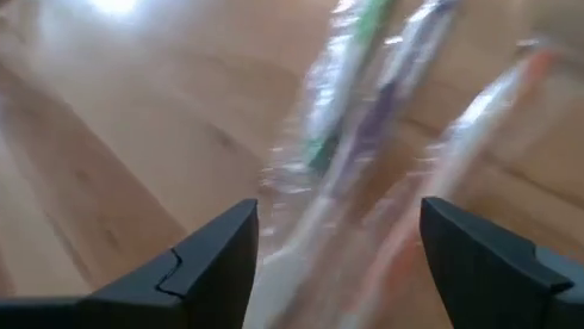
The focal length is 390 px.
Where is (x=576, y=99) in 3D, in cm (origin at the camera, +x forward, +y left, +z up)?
(13.0, -10.1, 2.3)

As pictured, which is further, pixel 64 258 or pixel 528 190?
pixel 64 258

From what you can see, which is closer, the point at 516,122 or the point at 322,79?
the point at 516,122

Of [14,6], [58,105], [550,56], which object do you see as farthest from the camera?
[14,6]

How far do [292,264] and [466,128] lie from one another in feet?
0.27

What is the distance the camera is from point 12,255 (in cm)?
19.3

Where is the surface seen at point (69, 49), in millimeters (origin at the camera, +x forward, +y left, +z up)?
(290, 166, 86)

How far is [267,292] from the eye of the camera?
0.14 metres

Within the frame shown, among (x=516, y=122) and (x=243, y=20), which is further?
(x=243, y=20)

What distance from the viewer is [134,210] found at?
0.18 m

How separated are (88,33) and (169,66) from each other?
0.11 metres

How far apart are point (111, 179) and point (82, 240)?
3.1cm

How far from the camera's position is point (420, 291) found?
0.12 metres

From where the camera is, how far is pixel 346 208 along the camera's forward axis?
14.2 centimetres

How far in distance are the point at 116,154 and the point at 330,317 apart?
0.14 metres

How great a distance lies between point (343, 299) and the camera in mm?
126

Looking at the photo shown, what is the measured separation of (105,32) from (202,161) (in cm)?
17.1

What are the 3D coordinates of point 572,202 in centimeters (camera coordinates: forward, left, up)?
(11.5, -8.6, -1.2)

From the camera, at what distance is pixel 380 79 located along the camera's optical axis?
167 mm

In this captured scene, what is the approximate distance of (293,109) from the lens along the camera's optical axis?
6.95 inches

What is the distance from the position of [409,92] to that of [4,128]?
26.2cm

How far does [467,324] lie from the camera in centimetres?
8.2

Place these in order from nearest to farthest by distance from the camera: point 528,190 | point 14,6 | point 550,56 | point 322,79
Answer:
point 528,190 → point 550,56 → point 322,79 → point 14,6
